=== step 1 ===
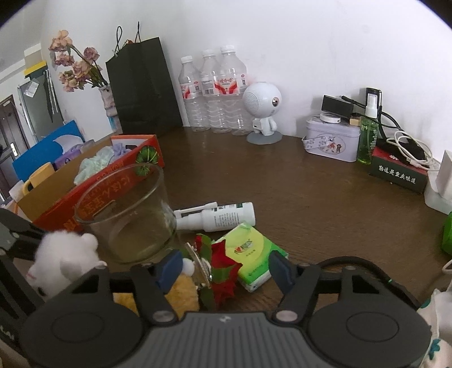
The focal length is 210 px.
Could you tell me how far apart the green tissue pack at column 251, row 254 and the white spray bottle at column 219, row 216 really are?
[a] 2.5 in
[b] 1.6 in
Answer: [a] 2.5 in
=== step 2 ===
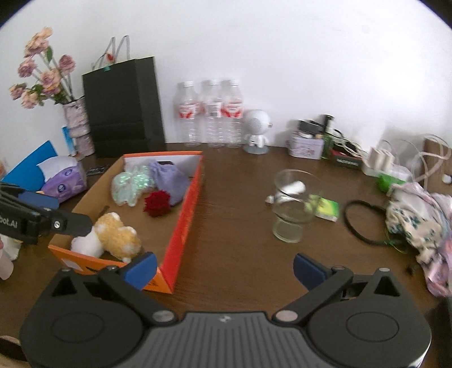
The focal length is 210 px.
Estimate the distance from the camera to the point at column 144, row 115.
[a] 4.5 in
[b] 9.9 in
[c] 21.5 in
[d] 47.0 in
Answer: [c] 21.5 in
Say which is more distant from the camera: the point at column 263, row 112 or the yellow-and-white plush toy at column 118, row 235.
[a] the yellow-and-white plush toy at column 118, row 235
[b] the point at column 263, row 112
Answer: [b] the point at column 263, row 112
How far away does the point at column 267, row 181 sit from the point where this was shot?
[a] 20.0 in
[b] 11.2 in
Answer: [a] 20.0 in
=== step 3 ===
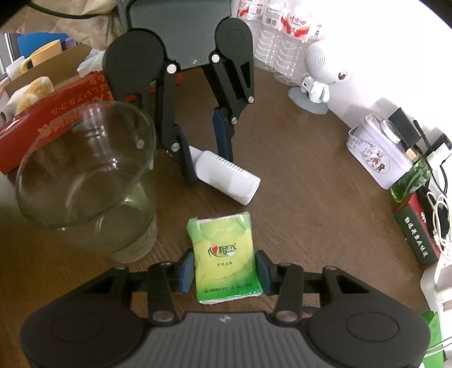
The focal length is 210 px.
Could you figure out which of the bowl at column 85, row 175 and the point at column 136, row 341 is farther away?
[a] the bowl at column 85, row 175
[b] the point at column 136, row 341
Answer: [a] the bowl at column 85, row 175
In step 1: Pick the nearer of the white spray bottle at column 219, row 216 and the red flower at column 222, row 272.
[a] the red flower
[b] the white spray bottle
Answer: [a] the red flower
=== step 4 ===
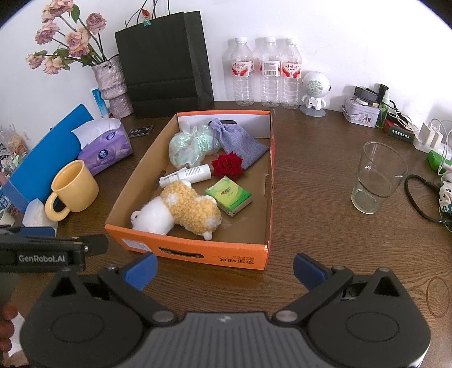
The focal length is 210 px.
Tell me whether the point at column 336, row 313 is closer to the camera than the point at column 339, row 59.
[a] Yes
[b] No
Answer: [a] Yes
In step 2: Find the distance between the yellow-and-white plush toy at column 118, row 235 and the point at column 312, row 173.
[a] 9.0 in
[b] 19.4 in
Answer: [b] 19.4 in
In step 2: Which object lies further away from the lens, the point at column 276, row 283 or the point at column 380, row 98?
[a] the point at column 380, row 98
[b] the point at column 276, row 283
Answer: [a] the point at column 380, row 98
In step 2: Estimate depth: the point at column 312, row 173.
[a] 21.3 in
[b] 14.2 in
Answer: [a] 21.3 in
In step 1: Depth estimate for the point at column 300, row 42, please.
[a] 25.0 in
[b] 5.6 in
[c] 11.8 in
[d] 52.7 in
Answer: [c] 11.8 in
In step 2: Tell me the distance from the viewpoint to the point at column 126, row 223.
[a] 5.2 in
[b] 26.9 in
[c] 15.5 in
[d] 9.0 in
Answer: [c] 15.5 in
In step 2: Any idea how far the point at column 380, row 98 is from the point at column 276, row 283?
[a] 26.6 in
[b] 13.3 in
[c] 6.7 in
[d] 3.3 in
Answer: [a] 26.6 in
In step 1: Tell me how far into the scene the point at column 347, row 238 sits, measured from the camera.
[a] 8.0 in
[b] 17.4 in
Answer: [a] 8.0 in
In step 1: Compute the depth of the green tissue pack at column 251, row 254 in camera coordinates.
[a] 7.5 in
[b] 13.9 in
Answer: [a] 7.5 in
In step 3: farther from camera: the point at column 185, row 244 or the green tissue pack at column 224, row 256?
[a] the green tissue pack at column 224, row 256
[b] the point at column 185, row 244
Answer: [b] the point at column 185, row 244
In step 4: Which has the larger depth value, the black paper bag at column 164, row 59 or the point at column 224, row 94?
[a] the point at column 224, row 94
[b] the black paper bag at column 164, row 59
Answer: [a] the point at column 224, row 94
